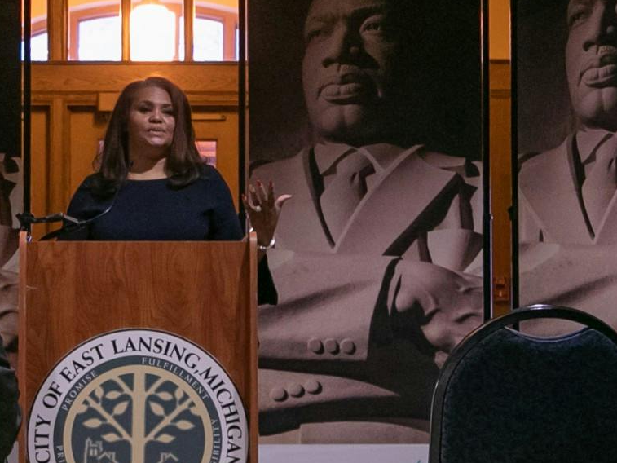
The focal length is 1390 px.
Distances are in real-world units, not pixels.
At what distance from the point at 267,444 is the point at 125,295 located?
980 millimetres

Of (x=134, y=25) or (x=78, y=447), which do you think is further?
(x=134, y=25)

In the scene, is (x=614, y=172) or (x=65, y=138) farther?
(x=65, y=138)

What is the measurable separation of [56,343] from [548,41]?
2.13m

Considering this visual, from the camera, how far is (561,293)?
4.70 metres

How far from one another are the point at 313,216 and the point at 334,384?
561 mm

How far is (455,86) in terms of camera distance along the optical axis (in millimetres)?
4664

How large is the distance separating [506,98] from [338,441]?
4634 mm

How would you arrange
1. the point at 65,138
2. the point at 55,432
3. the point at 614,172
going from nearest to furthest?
the point at 55,432 → the point at 614,172 → the point at 65,138

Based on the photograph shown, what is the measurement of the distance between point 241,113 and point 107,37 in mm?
4496

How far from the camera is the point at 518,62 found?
4.75m

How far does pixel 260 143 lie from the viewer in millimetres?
4642

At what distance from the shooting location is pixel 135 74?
8.64m

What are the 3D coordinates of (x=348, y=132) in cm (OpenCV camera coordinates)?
(13, -33, 465)

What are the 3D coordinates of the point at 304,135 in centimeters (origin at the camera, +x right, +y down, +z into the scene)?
(-2, -32, 466)

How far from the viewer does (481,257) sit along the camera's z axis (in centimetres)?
462

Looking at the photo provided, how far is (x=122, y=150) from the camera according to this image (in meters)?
4.26

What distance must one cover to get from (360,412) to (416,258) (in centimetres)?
55

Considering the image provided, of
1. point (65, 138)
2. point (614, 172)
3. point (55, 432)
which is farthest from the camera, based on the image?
point (65, 138)

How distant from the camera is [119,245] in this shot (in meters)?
3.47

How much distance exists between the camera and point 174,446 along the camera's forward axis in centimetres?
337

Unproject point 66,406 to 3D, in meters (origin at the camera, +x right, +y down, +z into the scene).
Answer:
(-0.59, 0.43, 3.35)
